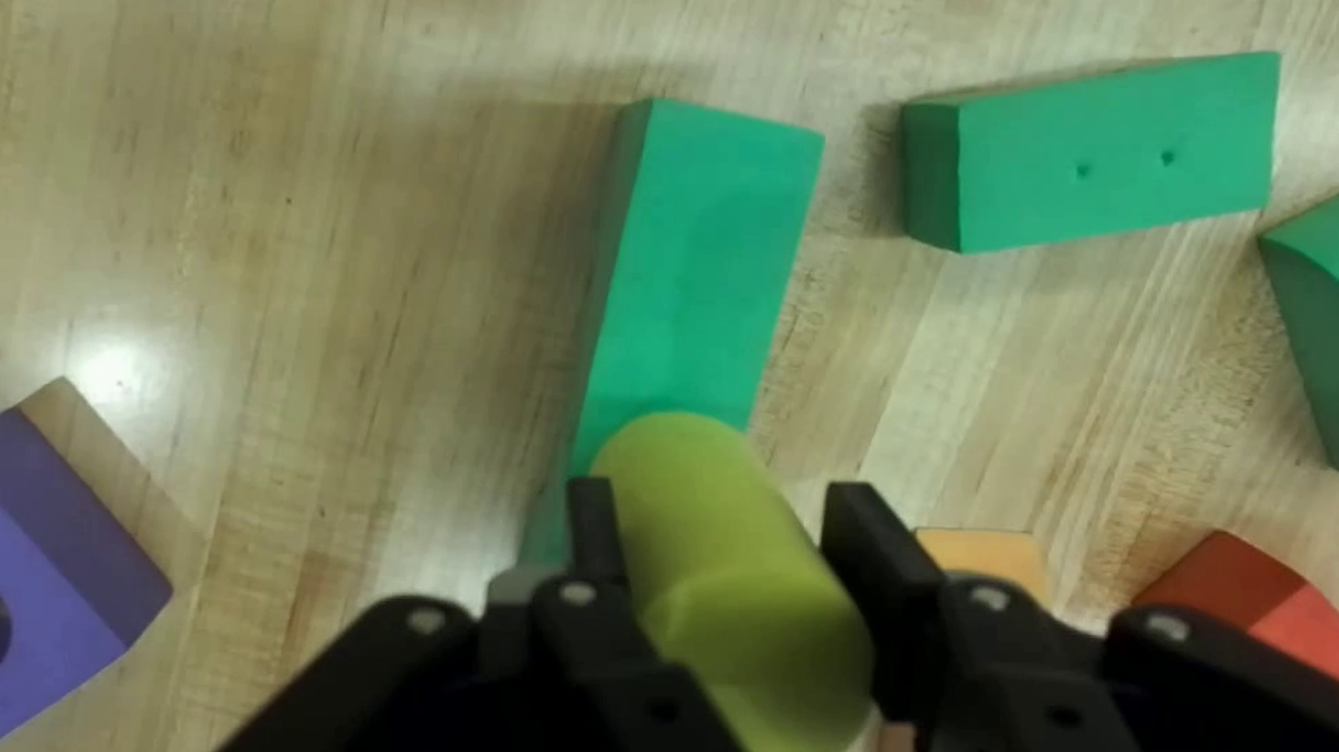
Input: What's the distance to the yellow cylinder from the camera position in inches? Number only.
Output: 5.7
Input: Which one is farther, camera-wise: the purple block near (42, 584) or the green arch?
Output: purple block
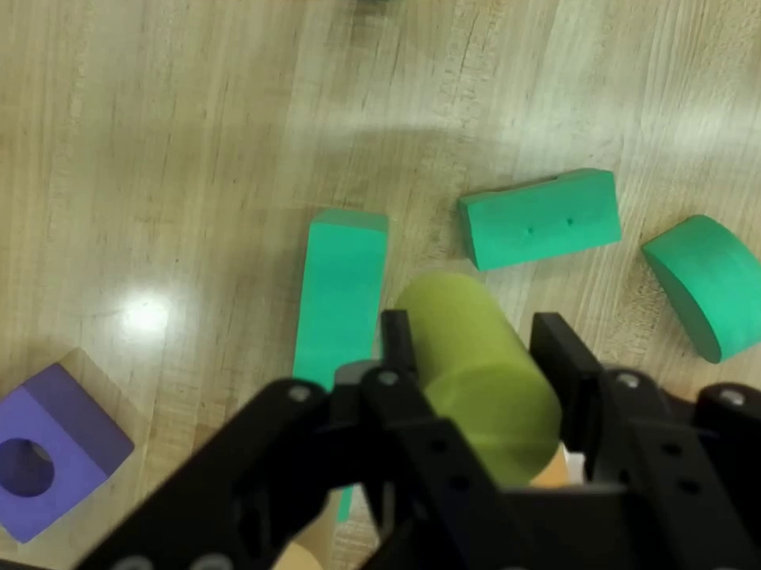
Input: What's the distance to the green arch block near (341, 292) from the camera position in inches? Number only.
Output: 10.7
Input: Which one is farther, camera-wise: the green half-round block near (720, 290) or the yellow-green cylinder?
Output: green half-round block
